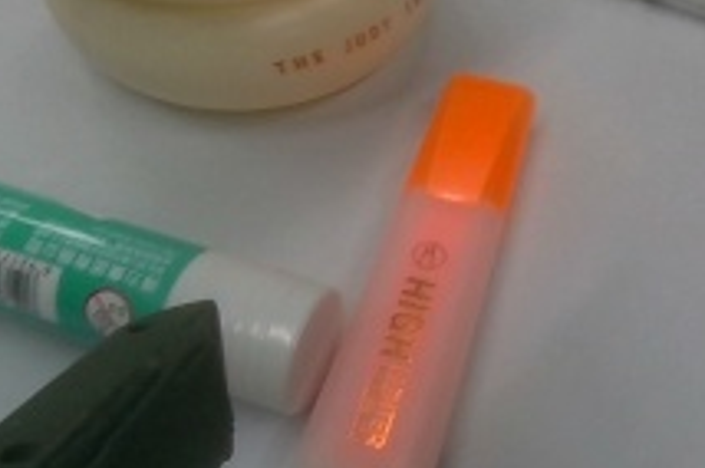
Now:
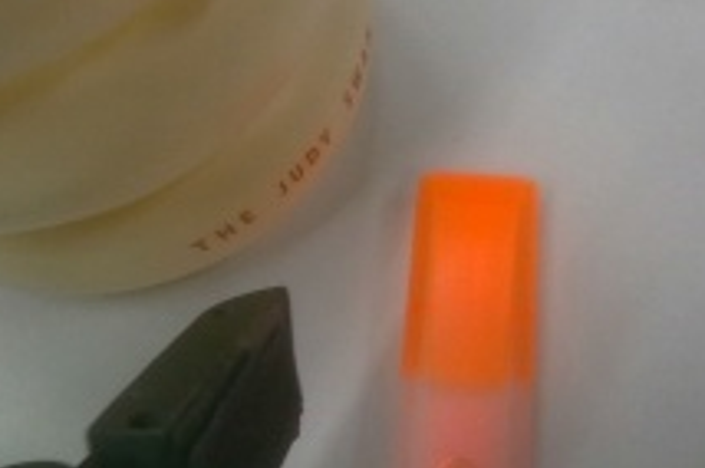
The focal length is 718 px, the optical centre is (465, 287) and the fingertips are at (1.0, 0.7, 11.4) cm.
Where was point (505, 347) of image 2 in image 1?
[489, 182]
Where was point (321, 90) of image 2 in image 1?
out of view
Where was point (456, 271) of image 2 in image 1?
[461, 130]
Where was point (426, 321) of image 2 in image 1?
[433, 156]
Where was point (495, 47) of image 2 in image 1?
[524, 29]
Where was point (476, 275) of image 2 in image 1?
[476, 135]
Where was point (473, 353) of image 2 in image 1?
[463, 181]
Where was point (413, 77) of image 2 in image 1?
[458, 36]
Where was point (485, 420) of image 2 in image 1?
[463, 224]
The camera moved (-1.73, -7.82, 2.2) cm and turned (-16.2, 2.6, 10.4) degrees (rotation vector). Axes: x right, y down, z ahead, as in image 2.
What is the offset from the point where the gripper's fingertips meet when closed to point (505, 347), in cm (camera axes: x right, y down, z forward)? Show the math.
Match in image 1: (489, 182)
Lens distortion: small
Corrected for the turn = (489, 182) rotated by (16.2, -2.6, -10.4) degrees = (416, -39)
Parallax in y = -39 - 347 = -386 px
Pixels from centre = -39 - 287 = -326 px
Depth = (focal length · move down - pixels from centre · move ahead) / parallax = (718 · (-7.82) - (-326) · 2.2) / (-386) = (-5614.76 - (-717.2)) / (-386) = -4897.56 / (-386) = 12.7 cm
Right of the camera = (x - centre x) · depth / focal length = (505 - 465) · 12.7 / 718 = 0.7 cm
Down from the camera = (y - centre y) · depth / focal length = (347 - 287) · 12.7 / 718 = 1.1 cm
Offset = (right, down, depth) - fingertips = (0.7, 1.1, 12.7) - (1.0, 0.7, 11.4) = (-0.3, 0.4, 1.3) cm
Between the fingers? maybe
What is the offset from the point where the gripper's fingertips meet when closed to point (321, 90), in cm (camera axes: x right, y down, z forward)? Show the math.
Match in image 1: out of view, so can't triangulate
Depth by eye ≈ 12.3 cm
Right of the camera = (x - centre x) · depth / focal length = (321 - 465) · 12.3 / 718 = -2.5 cm
Down from the camera = (y - centre y) · depth / focal length = (90 - 287) · 12.3 / 718 = -3.4 cm
Offset = (right, down, depth) - fingertips = (-2.5, -3.4, 12.3) - (1.0, 0.7, 11.4) = (-3.5, -4.1, 0.9) cm
Between the fingers? no
